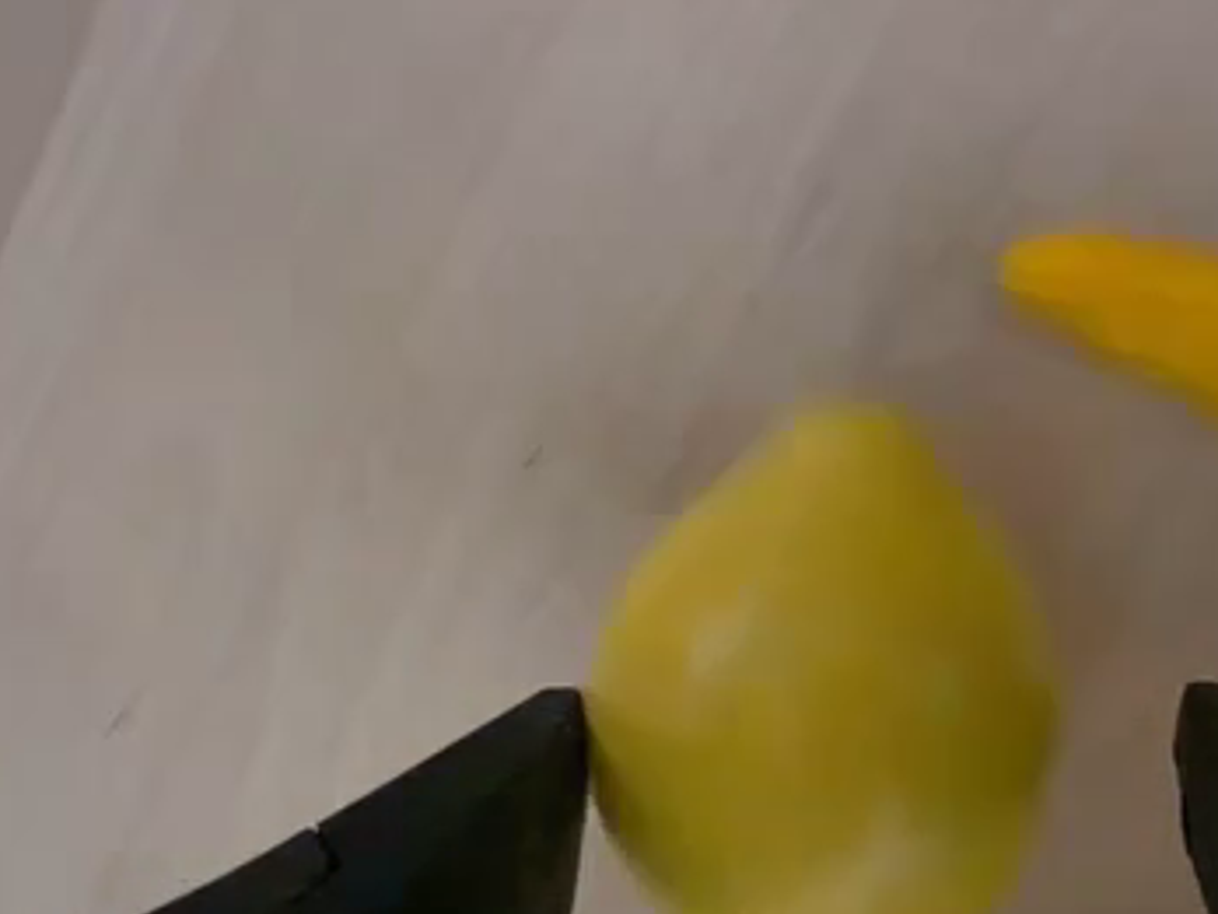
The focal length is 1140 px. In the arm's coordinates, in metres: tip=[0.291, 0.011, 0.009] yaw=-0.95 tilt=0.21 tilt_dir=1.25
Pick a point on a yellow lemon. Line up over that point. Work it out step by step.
Yellow lemon: pixel (820, 698)
Where the gripper would land: (853, 737)
Error right in the picture ≈ -0.003 m
Error up in the picture ≈ 0.008 m
Picture right, in the arm's axes = (cos(yaw), sin(yaw)) = (cos(-0.95), sin(-0.95)) = (0.582, -0.813)
Picture up, in the arm's axes = (-sin(yaw), cos(yaw)) = (0.813, 0.582)
Move = error right * picture right + error up * picture up = -0.003 * (0.582, -0.813) + 0.008 * (0.813, 0.582) = (0.005, 0.007) m
Target = tip + move = (0.291, 0.011) + (0.005, 0.007) = (0.296, 0.018) m
Length of the move = sqrt(0.005^2 + 0.007^2) = 0.009 m
Lined up to begin with (within 0.02 m)? 0.009 < 0.02, so yes
